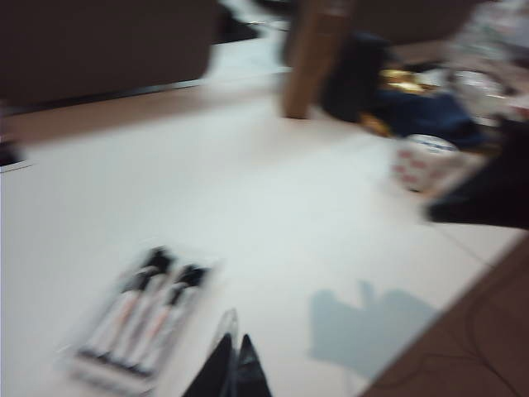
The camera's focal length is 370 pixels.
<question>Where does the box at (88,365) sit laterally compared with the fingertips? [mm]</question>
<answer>left: 173</answer>
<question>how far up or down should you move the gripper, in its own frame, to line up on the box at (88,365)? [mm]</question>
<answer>down: 243</answer>
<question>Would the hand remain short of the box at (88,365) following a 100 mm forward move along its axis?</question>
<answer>yes</answer>
